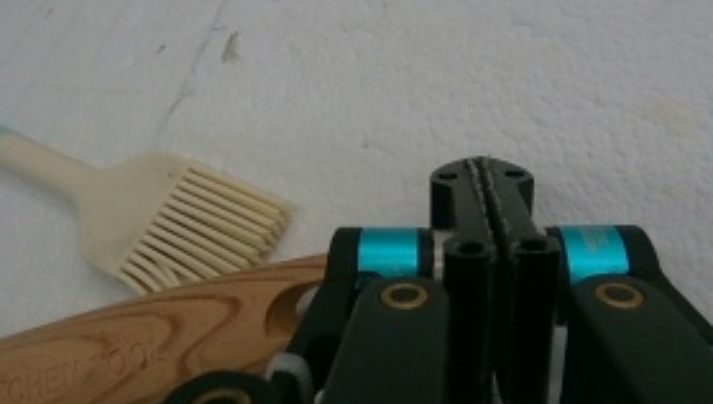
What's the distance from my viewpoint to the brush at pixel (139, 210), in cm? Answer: 13.7 centimeters.
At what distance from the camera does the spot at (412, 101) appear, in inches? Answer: 5.2 inches.
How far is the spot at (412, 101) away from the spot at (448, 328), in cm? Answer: 7.9 centimeters.
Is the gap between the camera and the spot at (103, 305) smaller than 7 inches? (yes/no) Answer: Yes.
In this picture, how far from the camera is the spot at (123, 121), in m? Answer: 0.164 meters.
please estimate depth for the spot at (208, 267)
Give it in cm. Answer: 12.3 centimeters.
